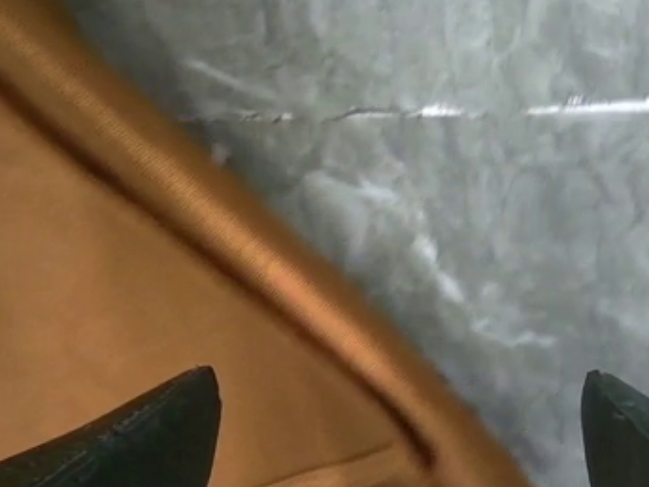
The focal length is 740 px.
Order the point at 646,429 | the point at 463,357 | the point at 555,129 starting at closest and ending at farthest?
1. the point at 646,429
2. the point at 555,129
3. the point at 463,357

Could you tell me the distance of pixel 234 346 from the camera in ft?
0.64

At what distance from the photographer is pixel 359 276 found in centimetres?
18.4

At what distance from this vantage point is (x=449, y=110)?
16.6 centimetres

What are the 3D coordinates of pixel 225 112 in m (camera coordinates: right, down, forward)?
(-0.023, -0.031, 0.186)

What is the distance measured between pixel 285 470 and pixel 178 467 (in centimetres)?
7.3

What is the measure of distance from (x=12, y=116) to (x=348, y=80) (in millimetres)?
90

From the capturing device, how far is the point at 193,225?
178 mm

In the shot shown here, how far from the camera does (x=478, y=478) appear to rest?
17.2 centimetres

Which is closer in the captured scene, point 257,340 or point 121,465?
point 121,465

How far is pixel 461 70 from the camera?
0.534 feet

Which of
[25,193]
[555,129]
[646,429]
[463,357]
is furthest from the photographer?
[25,193]

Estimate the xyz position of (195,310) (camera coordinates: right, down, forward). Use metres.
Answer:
(-0.033, 0.018, 0.197)

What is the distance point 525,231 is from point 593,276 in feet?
0.06

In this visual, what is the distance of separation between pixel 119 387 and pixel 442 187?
0.11m

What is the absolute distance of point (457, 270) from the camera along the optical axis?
6.84 inches

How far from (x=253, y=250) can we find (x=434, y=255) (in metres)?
0.04

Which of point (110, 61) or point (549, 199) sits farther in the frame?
point (110, 61)

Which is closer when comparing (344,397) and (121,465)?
(121,465)

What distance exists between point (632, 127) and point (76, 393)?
168 mm

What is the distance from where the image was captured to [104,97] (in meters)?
0.17

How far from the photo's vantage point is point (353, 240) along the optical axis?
18.2 centimetres

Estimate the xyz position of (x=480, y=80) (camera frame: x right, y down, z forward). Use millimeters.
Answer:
(34, -36, 162)
